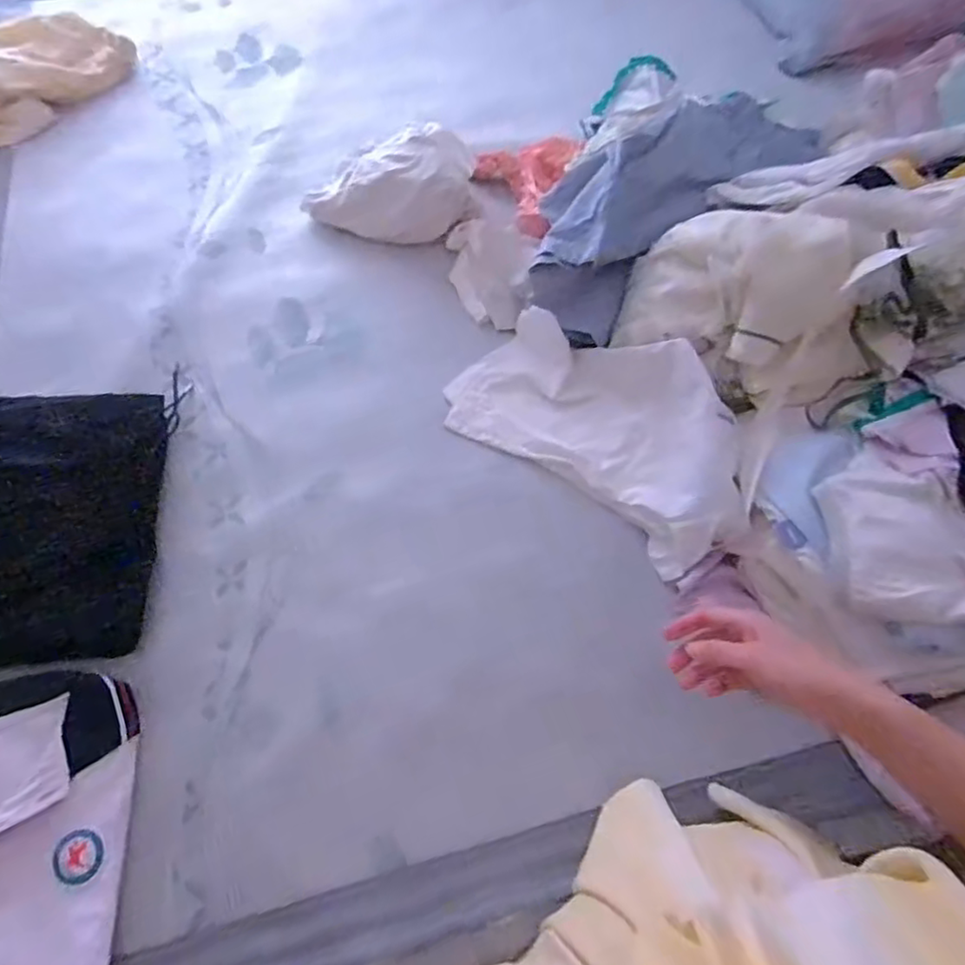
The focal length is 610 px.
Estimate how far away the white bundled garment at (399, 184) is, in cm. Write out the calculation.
Opposite edges: (302, 206), (475, 206)
True span ≈ 25.5 cm
Apparent span = 475 - 302 = 173 px
Depth = focal length · true span / apparent span = 610 · 25.5 / 173 = 89.9 cm
